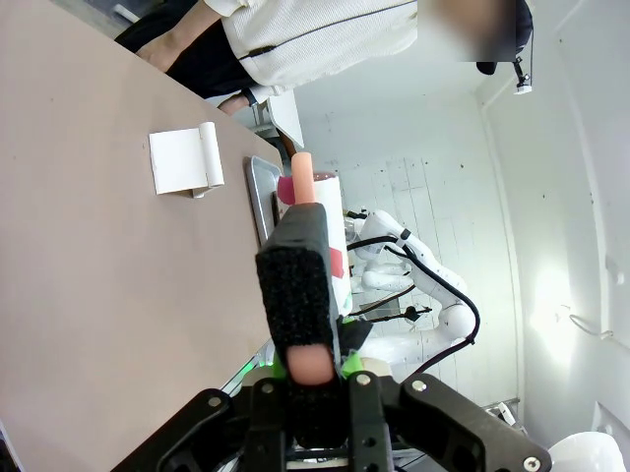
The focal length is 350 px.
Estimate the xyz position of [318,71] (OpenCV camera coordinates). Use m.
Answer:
(-0.009, -0.484, 0.859)

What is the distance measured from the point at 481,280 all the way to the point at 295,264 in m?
4.207

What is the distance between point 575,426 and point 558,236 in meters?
1.721

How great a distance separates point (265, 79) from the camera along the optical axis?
2.703 ft

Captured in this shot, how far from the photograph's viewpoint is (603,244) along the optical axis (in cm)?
184.1

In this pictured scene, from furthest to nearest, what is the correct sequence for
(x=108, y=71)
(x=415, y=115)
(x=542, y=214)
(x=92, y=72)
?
(x=415, y=115), (x=542, y=214), (x=108, y=71), (x=92, y=72)

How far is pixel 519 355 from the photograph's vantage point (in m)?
3.797

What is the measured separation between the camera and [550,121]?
2.216 metres

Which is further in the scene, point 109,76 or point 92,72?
point 109,76

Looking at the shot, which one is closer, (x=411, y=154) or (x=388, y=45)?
(x=388, y=45)

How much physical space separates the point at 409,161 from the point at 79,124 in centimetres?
387.0

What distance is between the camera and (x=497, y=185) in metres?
3.711

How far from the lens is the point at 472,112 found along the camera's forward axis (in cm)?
368.9

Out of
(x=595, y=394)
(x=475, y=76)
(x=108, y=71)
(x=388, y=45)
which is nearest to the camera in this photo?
(x=108, y=71)

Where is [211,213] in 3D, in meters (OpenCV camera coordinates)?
(-0.226, -0.082, 0.700)

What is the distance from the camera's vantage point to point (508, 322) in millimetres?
3836

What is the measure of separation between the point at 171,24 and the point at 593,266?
2.735 meters

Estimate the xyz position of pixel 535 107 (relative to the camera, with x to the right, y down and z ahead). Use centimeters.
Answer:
(176.2, -120.5, 239.0)

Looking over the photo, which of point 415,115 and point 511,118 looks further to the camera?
point 415,115

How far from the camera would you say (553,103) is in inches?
82.38

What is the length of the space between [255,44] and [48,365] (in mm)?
724

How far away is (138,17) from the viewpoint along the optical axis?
6.000 ft

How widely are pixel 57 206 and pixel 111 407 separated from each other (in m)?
0.236
